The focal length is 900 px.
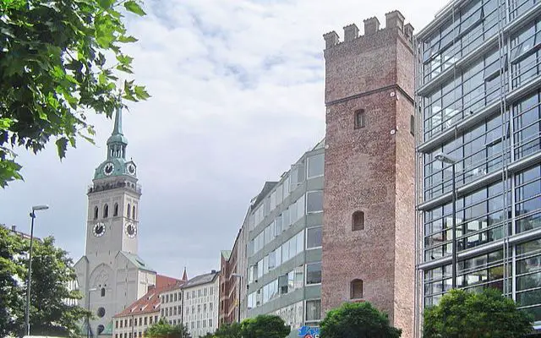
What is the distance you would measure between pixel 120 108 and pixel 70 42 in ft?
4.55

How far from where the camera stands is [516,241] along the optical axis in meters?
34.4

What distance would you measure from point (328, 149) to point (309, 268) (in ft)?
25.6

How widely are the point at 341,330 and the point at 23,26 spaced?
34.4m

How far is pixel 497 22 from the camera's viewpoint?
38.2 m

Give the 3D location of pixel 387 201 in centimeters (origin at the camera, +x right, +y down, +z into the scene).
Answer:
(687, 191, 5269)

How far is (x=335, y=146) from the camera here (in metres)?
55.8

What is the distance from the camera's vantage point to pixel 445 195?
41.0 m

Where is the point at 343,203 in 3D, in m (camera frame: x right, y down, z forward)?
(4.44, 2.08, 54.47)

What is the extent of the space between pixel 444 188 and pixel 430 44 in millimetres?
7948

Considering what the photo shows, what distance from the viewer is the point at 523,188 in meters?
35.0

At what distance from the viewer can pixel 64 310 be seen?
66750 millimetres

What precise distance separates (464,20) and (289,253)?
83.3ft

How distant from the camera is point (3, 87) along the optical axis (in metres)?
8.67

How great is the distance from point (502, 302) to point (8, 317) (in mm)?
40188

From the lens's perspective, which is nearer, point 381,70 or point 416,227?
point 416,227

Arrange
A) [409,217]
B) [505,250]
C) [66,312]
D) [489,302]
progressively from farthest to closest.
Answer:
1. [66,312]
2. [409,217]
3. [505,250]
4. [489,302]

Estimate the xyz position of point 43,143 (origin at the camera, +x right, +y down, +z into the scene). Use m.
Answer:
(-2.35, -0.27, 9.31)

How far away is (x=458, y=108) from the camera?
41312mm

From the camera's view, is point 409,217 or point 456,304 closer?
point 456,304

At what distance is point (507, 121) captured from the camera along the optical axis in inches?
1436

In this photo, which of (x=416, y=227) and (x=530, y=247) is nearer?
(x=530, y=247)

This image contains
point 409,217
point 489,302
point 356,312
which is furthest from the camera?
point 409,217
